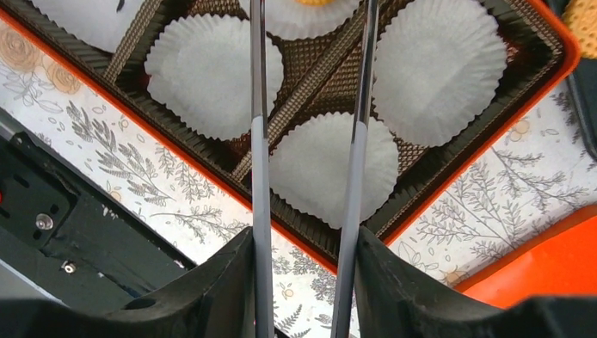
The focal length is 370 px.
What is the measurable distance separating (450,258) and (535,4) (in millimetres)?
196

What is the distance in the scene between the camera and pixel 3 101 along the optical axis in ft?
1.019

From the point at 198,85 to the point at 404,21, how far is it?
0.149 m

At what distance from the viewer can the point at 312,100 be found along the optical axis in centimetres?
26.6

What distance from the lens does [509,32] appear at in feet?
0.754

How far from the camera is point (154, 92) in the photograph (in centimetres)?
26.5

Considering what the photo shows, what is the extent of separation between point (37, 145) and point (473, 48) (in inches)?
13.97

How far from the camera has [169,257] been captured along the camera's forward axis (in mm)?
336

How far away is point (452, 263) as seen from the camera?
30.6 cm

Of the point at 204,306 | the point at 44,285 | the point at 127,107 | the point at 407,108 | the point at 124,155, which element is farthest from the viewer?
the point at 44,285

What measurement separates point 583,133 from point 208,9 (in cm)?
26.4

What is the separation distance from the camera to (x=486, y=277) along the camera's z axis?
0.296 metres

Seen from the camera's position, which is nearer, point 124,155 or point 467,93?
point 467,93

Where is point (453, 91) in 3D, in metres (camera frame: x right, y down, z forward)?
(0.109, -0.054, 0.261)

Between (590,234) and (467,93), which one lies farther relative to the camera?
(590,234)

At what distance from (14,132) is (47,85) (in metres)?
0.056

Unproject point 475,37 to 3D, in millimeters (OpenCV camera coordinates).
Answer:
(117, -87, 245)

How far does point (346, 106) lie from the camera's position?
26.6cm

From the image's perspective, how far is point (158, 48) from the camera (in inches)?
10.05

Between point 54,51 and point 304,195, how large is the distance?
191 millimetres

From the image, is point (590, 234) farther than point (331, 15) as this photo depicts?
Yes

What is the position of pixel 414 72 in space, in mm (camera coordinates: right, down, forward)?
(81, -67, 262)

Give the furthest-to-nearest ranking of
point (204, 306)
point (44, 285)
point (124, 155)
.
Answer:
point (44, 285)
point (124, 155)
point (204, 306)
